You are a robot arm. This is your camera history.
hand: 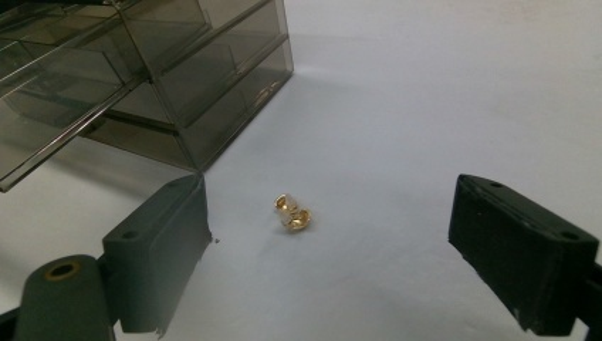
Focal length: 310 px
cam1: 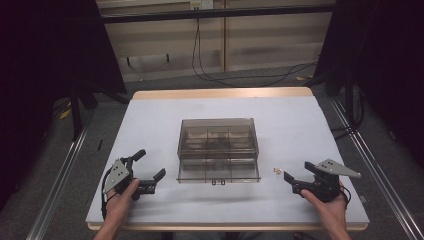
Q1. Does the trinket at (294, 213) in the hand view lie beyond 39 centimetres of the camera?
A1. No.

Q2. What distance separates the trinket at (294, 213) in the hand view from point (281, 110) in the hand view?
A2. 10.3 centimetres.

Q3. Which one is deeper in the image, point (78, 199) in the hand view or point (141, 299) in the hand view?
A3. Point (78, 199) in the hand view.

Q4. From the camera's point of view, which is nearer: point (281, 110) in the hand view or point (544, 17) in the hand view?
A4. Point (281, 110) in the hand view.

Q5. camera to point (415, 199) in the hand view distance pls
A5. 16.4 centimetres.

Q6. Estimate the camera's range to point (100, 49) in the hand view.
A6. 13.6 centimetres.

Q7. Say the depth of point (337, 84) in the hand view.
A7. 25.4 centimetres.

